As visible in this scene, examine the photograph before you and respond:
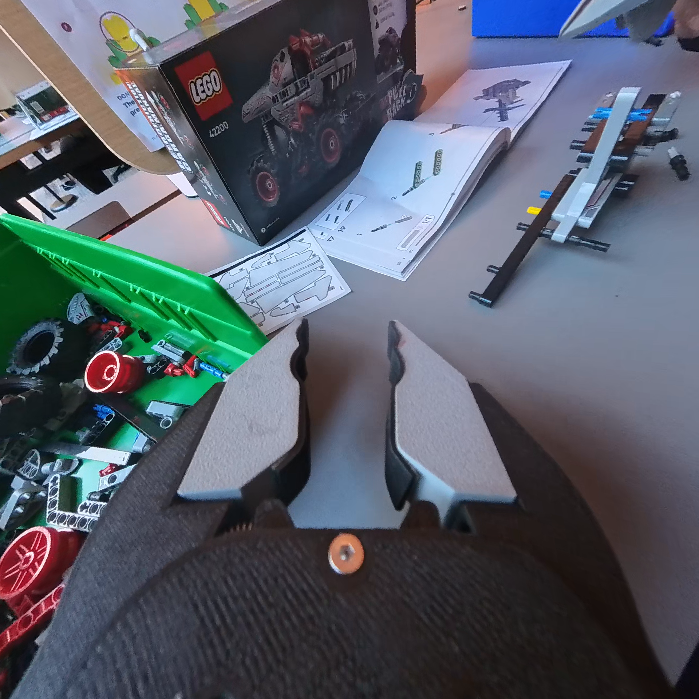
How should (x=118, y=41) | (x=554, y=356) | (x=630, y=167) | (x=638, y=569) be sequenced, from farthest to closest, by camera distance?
(x=118, y=41), (x=630, y=167), (x=554, y=356), (x=638, y=569)

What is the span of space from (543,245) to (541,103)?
226 millimetres

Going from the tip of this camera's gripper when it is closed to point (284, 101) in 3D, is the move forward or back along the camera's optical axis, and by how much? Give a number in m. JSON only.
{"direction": "forward", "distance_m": 0.095}

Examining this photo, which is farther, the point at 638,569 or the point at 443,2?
the point at 443,2

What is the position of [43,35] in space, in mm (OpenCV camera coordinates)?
(-259, -266, 248)

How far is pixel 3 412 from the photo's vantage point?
183 mm

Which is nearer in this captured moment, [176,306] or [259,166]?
[176,306]

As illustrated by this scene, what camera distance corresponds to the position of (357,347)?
0.207 meters

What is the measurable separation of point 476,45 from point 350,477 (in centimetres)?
65.3

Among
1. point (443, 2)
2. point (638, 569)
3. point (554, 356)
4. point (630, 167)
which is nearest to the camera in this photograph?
point (638, 569)

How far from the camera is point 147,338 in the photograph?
0.252 meters

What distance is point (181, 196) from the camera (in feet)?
1.342

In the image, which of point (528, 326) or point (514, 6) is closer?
point (528, 326)

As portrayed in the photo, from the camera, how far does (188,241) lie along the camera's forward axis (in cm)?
33.9

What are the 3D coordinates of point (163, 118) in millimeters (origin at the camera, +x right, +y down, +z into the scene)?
(-149, -185, 235)

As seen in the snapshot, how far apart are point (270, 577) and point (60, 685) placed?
0.029 m

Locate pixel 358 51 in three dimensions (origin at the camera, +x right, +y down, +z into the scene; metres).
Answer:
(0.008, -0.279, 0.274)

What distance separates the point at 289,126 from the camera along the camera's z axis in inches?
10.30

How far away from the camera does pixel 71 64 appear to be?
259mm

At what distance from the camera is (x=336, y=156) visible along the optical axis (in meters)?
0.311

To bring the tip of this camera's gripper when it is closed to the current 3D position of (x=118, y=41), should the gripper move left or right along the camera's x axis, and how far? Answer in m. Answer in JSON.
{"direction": "left", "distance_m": 0.214}

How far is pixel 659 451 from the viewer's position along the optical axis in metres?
0.137

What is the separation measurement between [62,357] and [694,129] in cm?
55.3

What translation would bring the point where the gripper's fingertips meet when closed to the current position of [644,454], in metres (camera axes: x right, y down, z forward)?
(0.138, 0.064, -0.015)

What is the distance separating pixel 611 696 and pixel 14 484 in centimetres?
30.3

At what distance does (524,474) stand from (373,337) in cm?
14.9

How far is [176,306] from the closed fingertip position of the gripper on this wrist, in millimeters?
91
